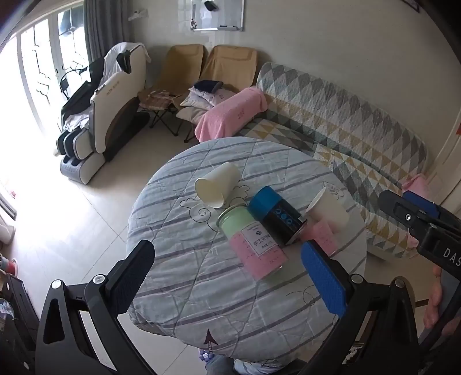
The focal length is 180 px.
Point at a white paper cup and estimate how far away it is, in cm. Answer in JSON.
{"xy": [215, 186], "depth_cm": 33.1}
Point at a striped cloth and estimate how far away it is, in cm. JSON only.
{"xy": [197, 294], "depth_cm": 26.2}
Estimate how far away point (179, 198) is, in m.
0.384
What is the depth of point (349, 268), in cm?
28.7
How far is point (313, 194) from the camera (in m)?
0.409
